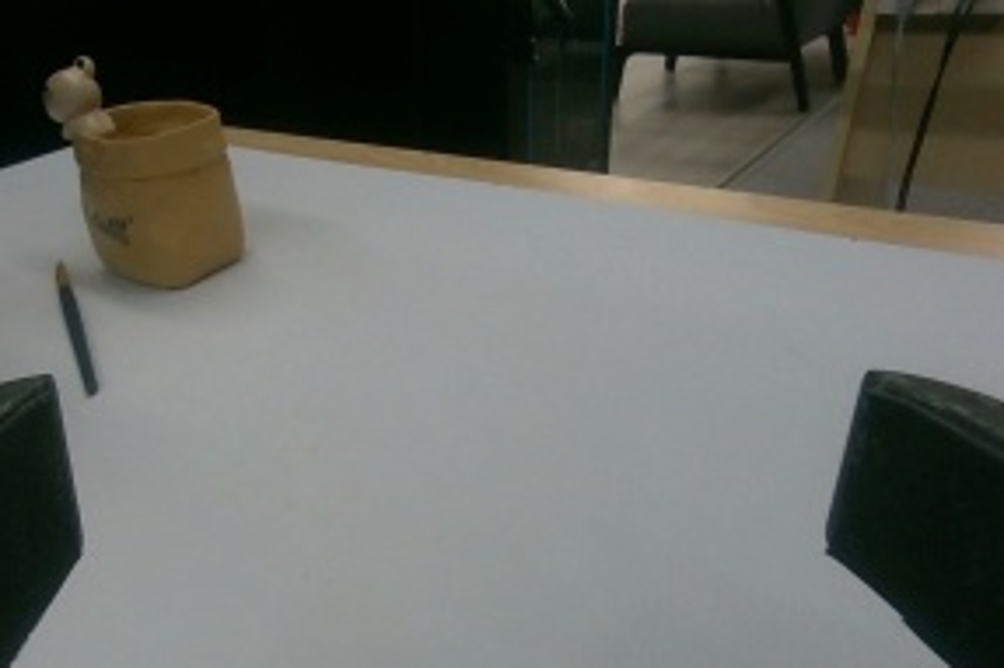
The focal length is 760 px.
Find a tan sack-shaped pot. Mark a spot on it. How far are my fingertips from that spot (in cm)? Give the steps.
Where the fingertips would meet: pixel (458, 464), depth ≈ 11.2 cm
Tan sack-shaped pot: pixel (166, 194), depth ≈ 36.4 cm
Forward = object depth − fingertip depth = 36.4 − 11.2 = 25.2 cm
Right of the fingertips ≈ -12.0 cm
Down from the fingertips ≈ -11.5 cm
Total distance = √(forward² + right² + down²) = √(25.2² + (-12.0)² + (-11.5)²) = 30.2 cm
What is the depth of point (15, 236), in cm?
48.5
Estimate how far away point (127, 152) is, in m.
0.350
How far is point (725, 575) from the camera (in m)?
0.205
